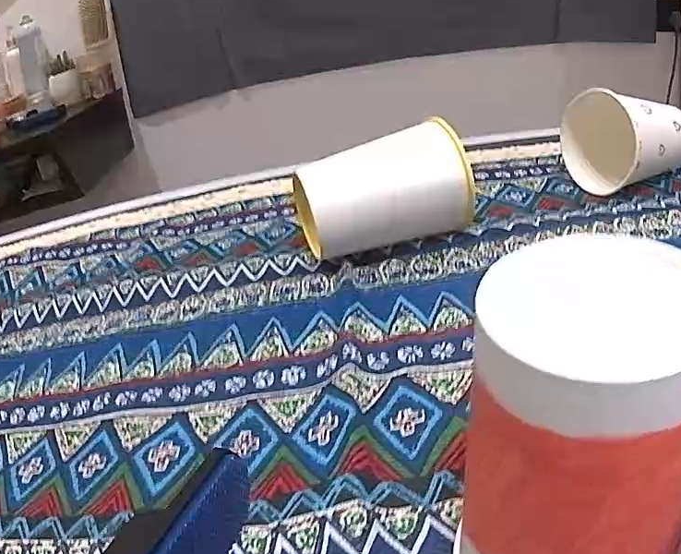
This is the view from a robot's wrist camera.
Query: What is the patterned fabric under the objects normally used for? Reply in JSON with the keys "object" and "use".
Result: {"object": "patterned cloth", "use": "covering and decorating a table"}
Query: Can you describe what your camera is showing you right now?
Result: I see a table covered with a blue cloth in zigzag, diamond and floral patterns, with two pale cup-shaped containers lying on their sides. A white and red cylindrical object stands close by at the right, and a dark blue gripper tip pokes in at the bottom. Behind the table are a pale wall with a dark grey covering and a dark shelf holding a small plant and other items.
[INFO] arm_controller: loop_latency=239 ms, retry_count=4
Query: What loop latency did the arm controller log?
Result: The arm controller logged a loop latency of 239 ms.
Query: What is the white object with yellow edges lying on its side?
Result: A cup or cup-shaped container
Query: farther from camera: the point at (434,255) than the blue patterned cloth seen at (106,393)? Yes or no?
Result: yes
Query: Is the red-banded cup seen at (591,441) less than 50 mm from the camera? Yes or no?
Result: no
